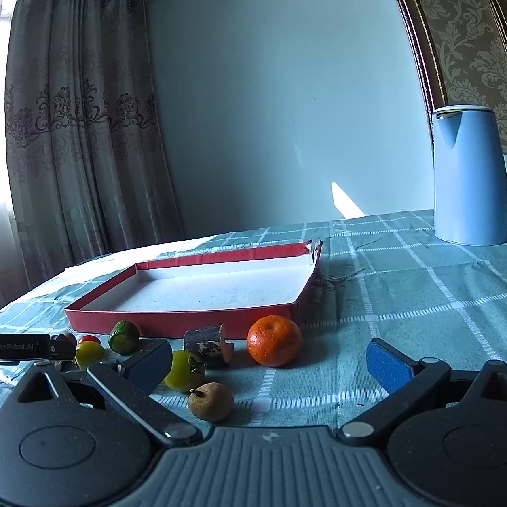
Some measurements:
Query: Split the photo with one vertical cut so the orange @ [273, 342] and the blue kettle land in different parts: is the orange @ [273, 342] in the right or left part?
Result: Left.
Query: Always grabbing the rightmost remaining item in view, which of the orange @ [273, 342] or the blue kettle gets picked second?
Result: The orange.
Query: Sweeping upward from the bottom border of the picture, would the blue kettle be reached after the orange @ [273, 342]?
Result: Yes.
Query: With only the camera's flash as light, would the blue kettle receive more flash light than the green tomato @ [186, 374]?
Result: No.
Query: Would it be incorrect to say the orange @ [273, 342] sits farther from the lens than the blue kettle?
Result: Yes.
